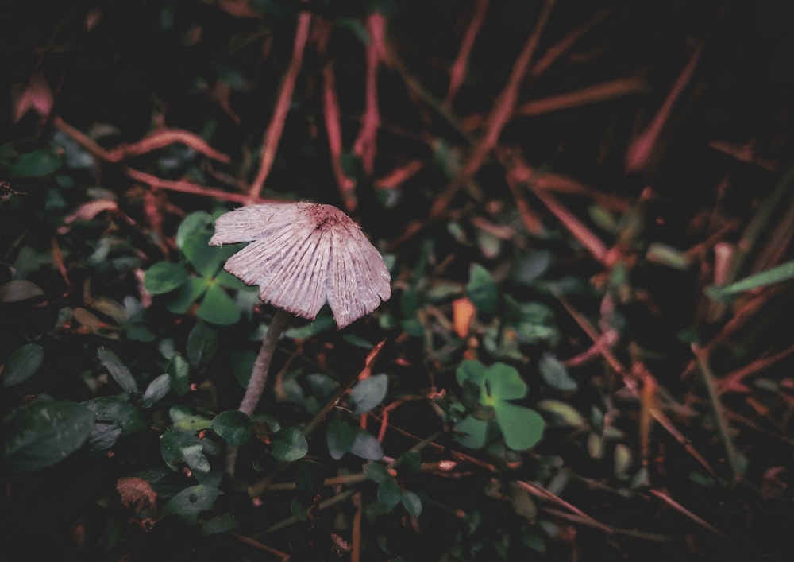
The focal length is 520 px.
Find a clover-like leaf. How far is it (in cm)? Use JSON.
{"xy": [482, 288], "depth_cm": 12.9}
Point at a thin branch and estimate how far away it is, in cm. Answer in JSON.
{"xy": [282, 106], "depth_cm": 14.8}
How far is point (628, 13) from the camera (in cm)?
15.8
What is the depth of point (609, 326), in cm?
14.4
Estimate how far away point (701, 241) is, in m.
0.156
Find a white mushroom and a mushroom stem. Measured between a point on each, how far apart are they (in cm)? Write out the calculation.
White mushroom: at (300, 273), depth: about 8.9 cm
Mushroom stem: at (258, 375), depth: about 9.9 cm
Offset across the image: about 2.2 cm
Depth offset = 9.9 - 8.9 = 1.0 cm
Straight-line distance = sqrt(offset across the image^2 + depth offset^2) = sqrt(2.2^2 + 1.0^2) = 2.4 cm
